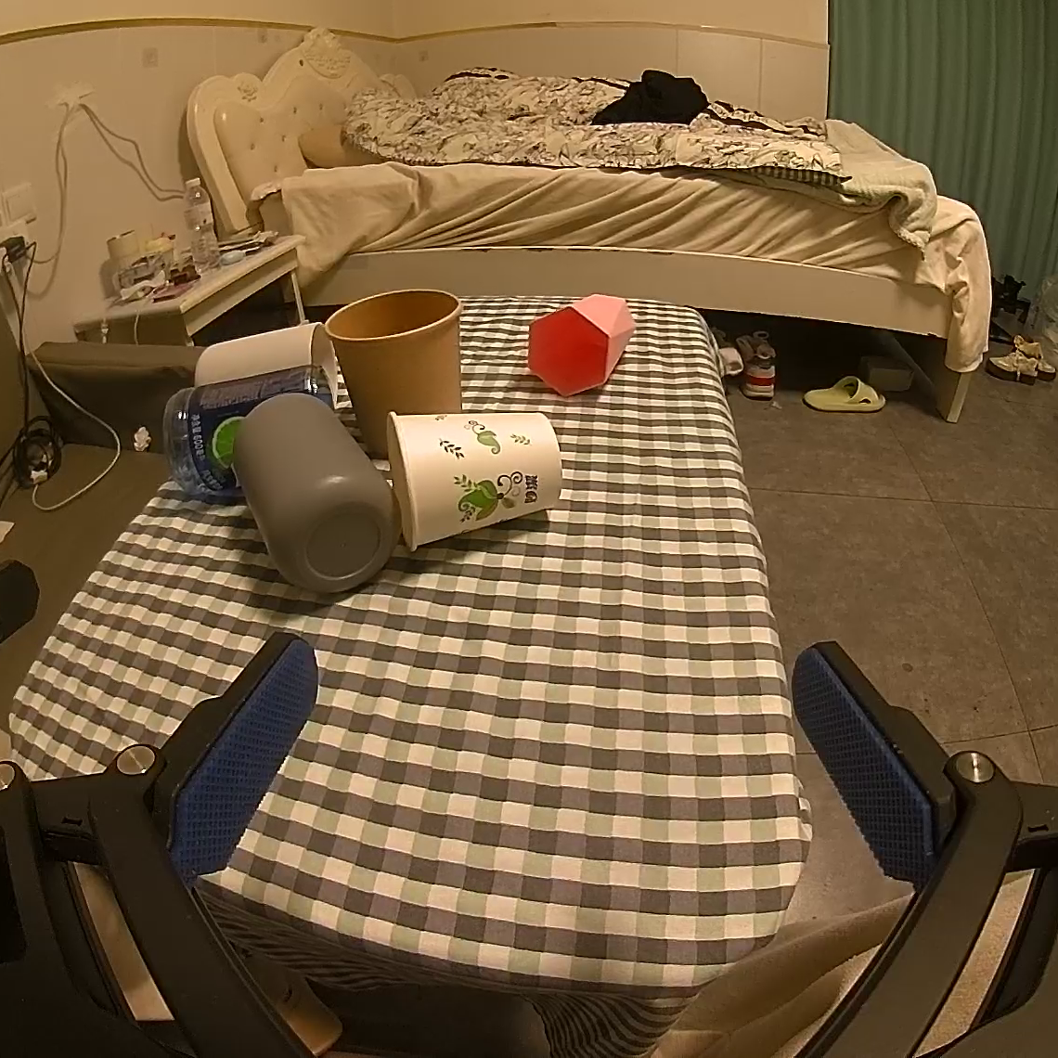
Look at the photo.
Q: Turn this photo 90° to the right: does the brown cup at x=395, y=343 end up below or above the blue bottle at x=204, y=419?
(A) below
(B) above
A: A
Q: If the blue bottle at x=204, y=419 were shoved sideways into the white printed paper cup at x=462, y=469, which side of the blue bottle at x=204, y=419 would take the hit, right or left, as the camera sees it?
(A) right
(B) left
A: A
